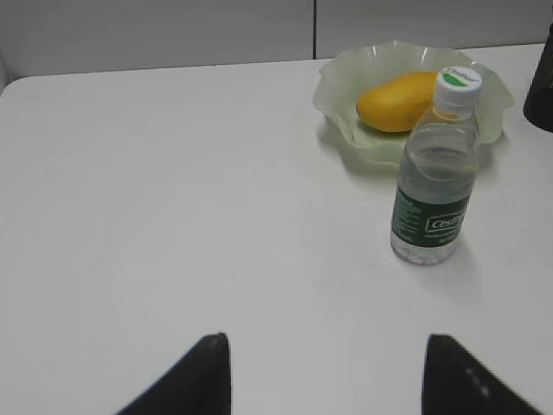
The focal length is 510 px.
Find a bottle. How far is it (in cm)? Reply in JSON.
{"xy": [438, 165], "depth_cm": 37.0}
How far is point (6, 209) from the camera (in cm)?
49.2
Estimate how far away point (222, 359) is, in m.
0.108
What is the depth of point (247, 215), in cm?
48.8
